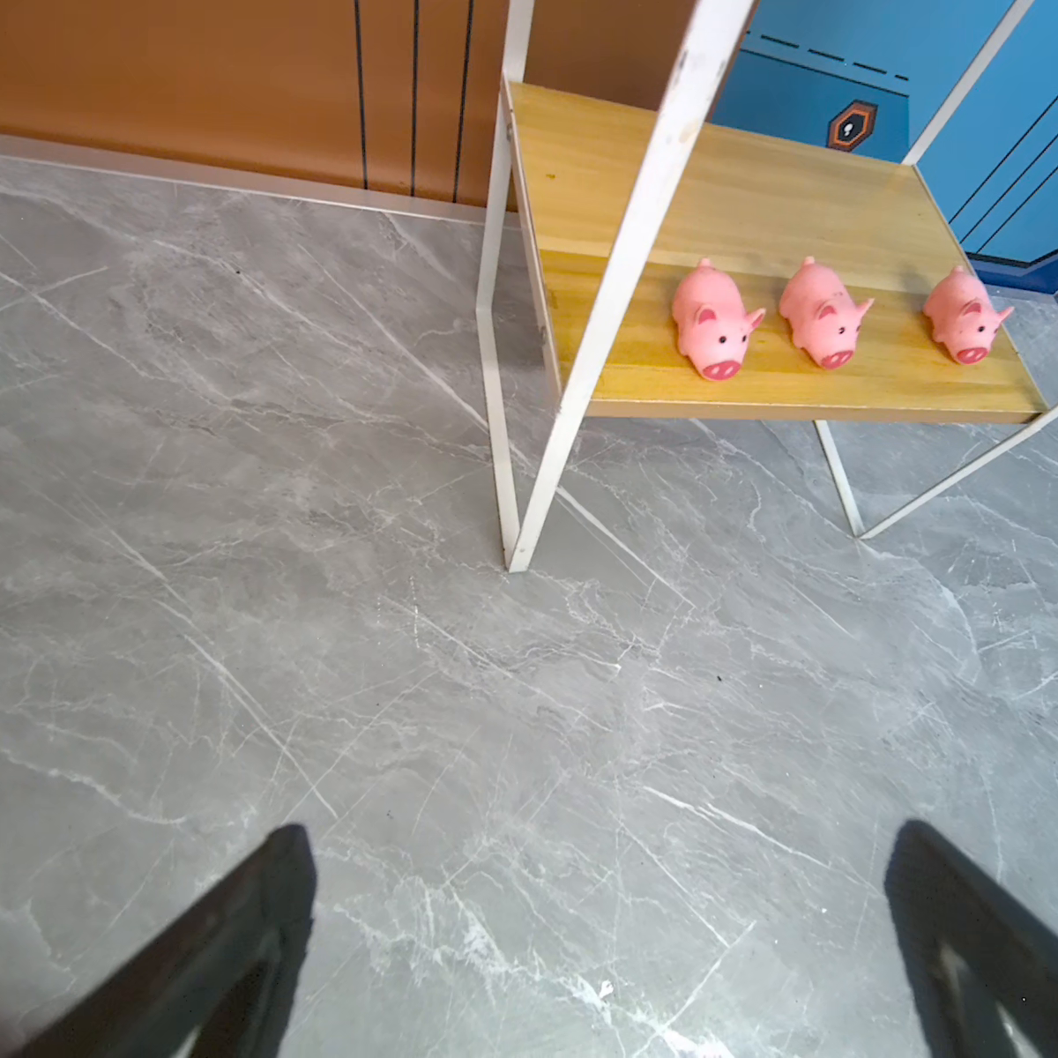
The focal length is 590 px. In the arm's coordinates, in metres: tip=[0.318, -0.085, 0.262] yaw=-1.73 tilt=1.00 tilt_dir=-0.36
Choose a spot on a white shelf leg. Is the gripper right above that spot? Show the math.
White shelf leg: pixel (683, 90)
Where the gripper would land: (456, 871)
Offset right in the picture ≈ 0.009 m
Offset up in the picture ≈ 0.149 m
Picture right, in the arm's axes = (cos(yaw), sin(yaw)) = (cos(-1.73), sin(-1.73)) = (-0.159, -0.987)
Picture up, in the arm's axes = (-sin(yaw), cos(yaw)) = (0.987, -0.159)
Move = offset right * picture right + offset up * picture up = 0.009 * (-0.159, -0.987) + 0.149 * (0.987, -0.159) = (0.146, -0.033) m
New position = tip + move = (0.318, -0.085) + (0.146, -0.033) = (0.464, -0.118) m
Distance to move = sqrt(0.146^2 + (-0.033)^2) = 0.150 m
Lined up (within 0.02 m)? 0.150 >= 0.02, so no
